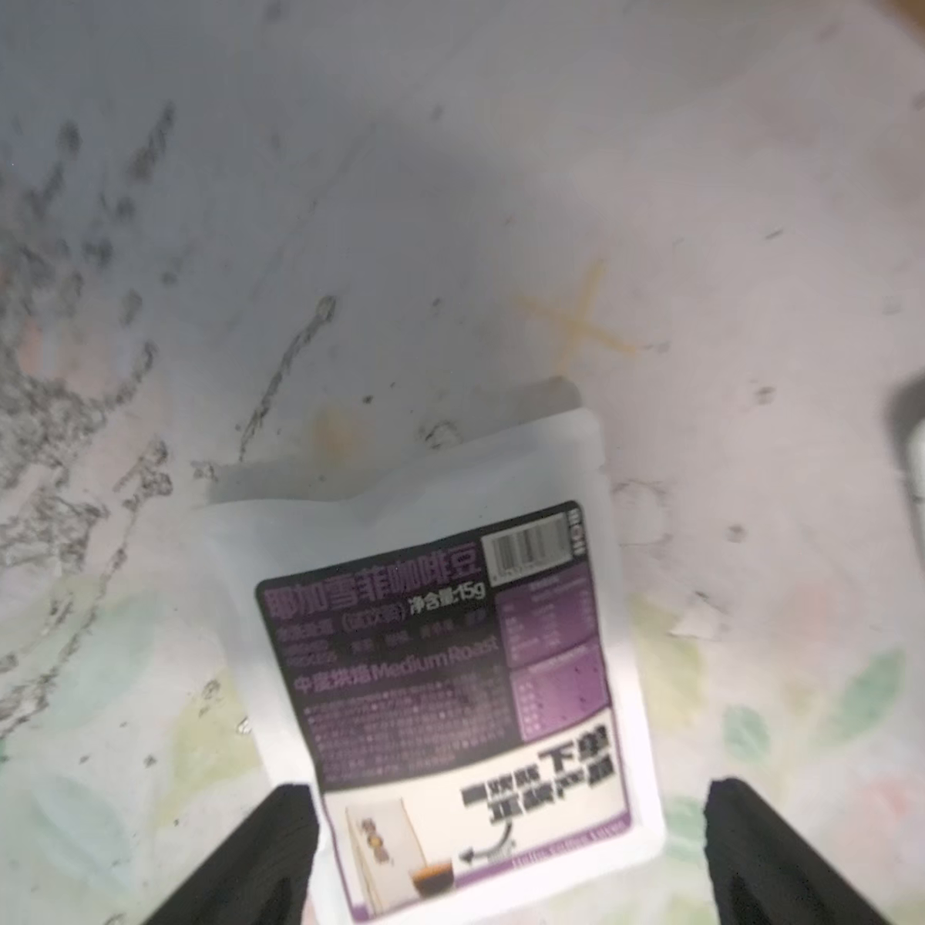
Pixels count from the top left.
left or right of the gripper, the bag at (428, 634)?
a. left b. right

a

